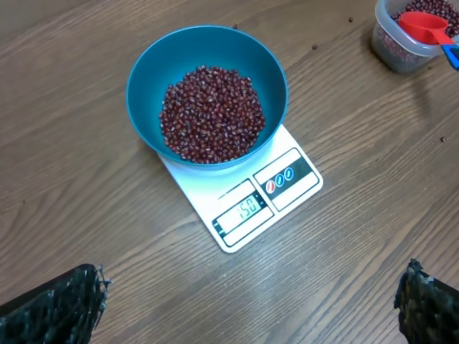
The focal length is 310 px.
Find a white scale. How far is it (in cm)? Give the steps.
Position in the image: (243, 196)
Endpoints: (194, 207), (293, 140)
Size in pixels = √((293 − 194)² + (207 − 140)²) = 120 px
Physical size ≈ 14.9 cm
Distance from the camera = focal length × physical size / size in pixels = 310 × 14.9 / 120 = 38.5 cm
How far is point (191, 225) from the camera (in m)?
0.380
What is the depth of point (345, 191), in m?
0.406
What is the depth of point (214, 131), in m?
0.363
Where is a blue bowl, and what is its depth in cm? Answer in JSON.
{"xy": [212, 46], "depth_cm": 36.8}
